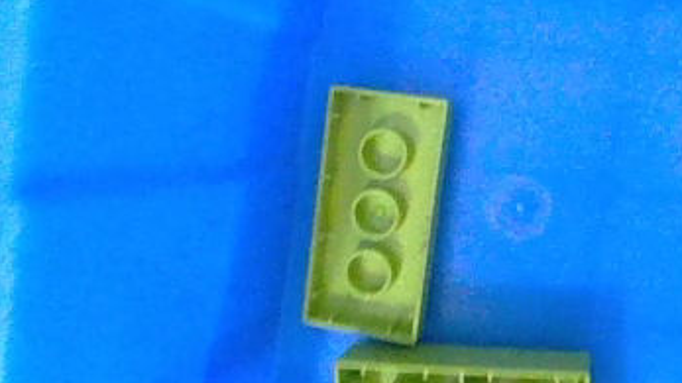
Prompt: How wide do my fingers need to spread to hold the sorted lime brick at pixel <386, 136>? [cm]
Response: 3.2 cm

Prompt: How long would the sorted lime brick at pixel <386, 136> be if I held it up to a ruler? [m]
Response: 0.065 m

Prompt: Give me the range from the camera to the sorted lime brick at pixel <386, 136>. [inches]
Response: 8.1 in

